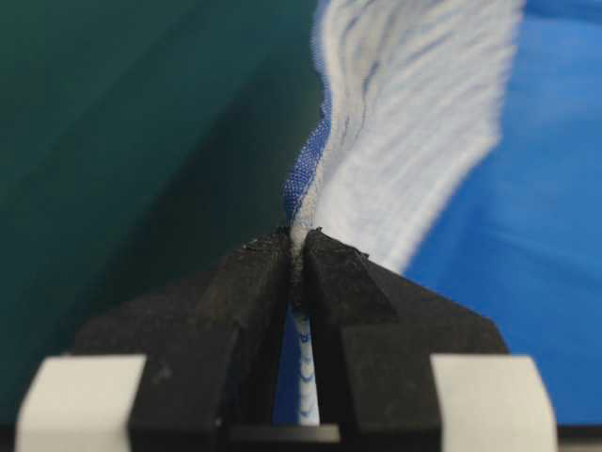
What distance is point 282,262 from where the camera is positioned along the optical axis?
0.453 ft

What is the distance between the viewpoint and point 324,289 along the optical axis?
0.110 meters

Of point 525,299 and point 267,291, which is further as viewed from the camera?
point 525,299

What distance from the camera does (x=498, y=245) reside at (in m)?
0.421

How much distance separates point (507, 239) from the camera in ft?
1.385

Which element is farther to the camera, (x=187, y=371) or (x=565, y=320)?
(x=565, y=320)

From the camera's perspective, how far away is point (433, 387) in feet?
0.252

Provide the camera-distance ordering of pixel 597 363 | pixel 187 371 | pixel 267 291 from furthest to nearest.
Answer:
1. pixel 597 363
2. pixel 267 291
3. pixel 187 371

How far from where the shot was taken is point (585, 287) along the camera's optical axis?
1.263ft

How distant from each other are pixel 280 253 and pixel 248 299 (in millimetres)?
33

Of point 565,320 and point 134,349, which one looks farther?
point 565,320

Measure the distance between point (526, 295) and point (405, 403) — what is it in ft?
1.138

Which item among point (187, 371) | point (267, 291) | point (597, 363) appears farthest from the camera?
point (597, 363)

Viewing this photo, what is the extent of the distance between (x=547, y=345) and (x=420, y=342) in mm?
314

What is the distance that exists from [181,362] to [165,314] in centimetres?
1.5

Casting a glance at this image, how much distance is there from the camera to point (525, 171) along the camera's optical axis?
0.446 m

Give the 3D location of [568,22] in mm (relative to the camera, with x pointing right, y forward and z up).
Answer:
(221, 473, 159)

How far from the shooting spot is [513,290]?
15.59 inches

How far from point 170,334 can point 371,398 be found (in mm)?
33

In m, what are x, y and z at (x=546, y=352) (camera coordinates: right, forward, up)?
(0.156, 0.362, -0.079)

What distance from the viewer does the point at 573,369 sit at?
35.2 centimetres

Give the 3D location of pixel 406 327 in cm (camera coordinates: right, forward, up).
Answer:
(1.8, 9.2, -1.6)
